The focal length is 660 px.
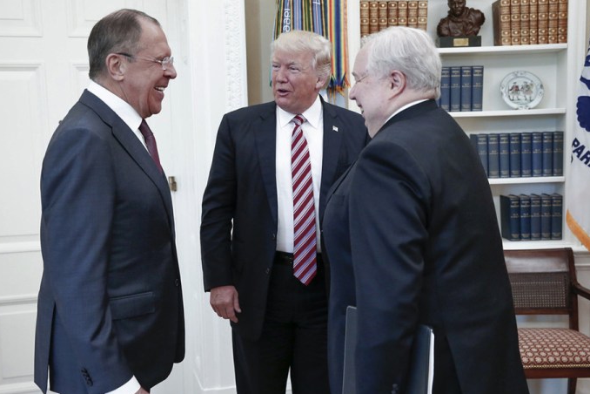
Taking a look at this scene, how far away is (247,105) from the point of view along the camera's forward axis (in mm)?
3279

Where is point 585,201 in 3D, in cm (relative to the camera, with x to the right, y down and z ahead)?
(144, 2, 326)

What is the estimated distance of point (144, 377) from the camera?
1641 millimetres

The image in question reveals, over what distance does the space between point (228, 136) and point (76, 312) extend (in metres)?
1.11

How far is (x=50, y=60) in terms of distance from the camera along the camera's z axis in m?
3.13

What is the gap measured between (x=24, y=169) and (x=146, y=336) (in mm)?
1818

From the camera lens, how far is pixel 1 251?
10.2ft

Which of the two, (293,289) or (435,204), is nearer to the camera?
(435,204)

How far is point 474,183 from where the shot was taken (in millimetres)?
1532

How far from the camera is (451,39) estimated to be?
11.4 feet

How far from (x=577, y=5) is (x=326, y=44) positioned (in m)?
1.71

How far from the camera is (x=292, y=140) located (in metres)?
2.35

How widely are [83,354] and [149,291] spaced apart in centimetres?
22

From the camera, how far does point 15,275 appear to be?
3128mm

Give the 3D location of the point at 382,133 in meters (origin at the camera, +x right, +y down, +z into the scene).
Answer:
(0.20, -0.14, 1.50)

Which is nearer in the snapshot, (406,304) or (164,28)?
(406,304)

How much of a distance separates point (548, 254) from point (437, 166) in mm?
2258

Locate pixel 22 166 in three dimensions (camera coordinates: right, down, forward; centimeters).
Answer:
(-128, -14, 311)

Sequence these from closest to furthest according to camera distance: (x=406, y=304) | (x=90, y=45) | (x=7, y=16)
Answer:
(x=406, y=304)
(x=90, y=45)
(x=7, y=16)

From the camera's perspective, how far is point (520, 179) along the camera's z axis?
3.52 meters

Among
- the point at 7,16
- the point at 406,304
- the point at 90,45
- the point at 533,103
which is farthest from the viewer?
the point at 533,103

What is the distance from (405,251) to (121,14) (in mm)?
927

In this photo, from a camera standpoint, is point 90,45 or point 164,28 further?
point 164,28
